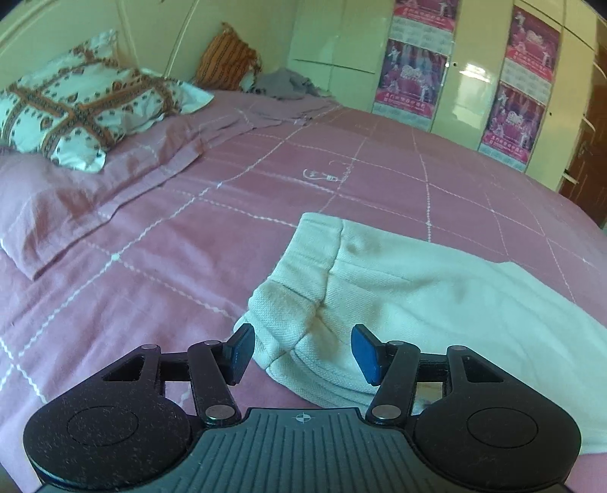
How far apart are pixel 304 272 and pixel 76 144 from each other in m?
0.382

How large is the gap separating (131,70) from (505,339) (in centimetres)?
71.0

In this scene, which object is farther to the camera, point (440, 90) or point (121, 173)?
point (440, 90)

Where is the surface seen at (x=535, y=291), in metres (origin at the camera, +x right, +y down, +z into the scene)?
(0.317, 0.037, 0.294)

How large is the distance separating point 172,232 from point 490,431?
30.2cm

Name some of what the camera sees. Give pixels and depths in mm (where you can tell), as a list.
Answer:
- patterned cream-and-brown pillow (76, 113)
- cream pants (398, 288): 246 mm
- pink pillow (87, 200): 275 mm
- orange striped cushion (227, 62): 761 mm
- pink bedspread (170, 257): 248 mm

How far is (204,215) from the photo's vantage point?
0.314 metres

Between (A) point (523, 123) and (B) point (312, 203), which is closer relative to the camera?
(B) point (312, 203)

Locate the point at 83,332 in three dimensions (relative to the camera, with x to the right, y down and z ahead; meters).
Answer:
(-0.173, 0.054, 0.169)

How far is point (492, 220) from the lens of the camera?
448mm

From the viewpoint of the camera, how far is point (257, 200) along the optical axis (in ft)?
1.184

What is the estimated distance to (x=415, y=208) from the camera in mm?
420

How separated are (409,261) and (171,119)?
480 millimetres

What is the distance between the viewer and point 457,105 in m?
1.401

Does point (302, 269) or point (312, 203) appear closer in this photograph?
point (302, 269)

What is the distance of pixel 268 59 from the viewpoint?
120.2 centimetres

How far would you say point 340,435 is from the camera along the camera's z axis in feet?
0.177

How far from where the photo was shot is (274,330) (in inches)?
6.66
